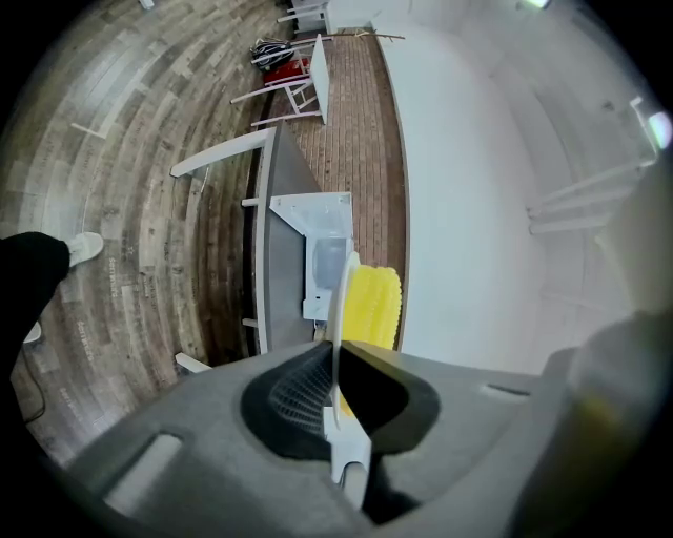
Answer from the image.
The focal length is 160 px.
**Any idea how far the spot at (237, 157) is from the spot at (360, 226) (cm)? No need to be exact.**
Roughly 128 cm

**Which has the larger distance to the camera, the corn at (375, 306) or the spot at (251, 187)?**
The spot at (251, 187)

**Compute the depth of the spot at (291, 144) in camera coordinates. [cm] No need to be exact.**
Roughly 58 cm

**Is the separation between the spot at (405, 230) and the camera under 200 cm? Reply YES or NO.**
YES

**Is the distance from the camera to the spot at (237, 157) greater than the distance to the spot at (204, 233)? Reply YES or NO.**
YES

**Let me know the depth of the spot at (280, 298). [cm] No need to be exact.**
Roughly 58 cm

